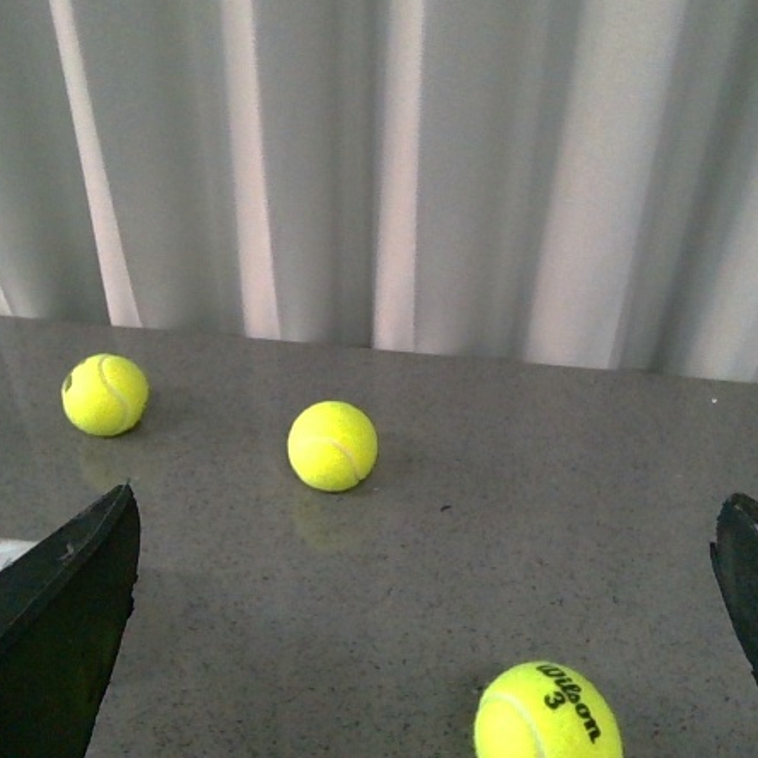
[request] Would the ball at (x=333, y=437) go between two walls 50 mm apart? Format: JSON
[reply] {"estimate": false}
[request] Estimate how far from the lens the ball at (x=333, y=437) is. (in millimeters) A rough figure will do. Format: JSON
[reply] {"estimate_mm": 494}
